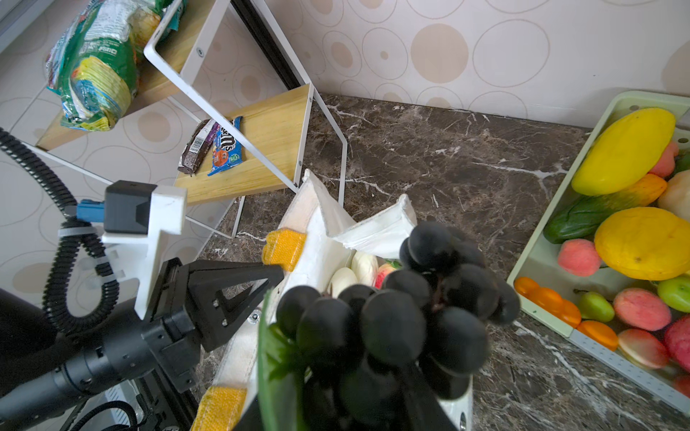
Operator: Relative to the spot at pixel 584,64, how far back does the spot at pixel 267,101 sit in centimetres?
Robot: 13.1 cm
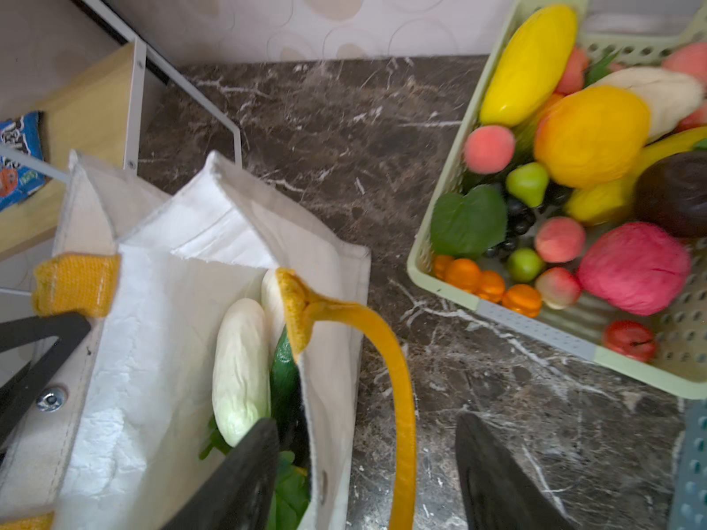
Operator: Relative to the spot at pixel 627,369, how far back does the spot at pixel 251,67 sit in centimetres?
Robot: 34.3 cm
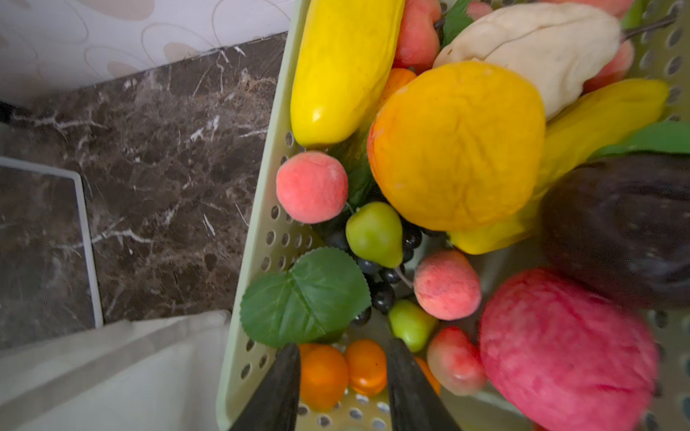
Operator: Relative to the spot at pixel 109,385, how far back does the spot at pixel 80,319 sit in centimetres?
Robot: 14.9 cm
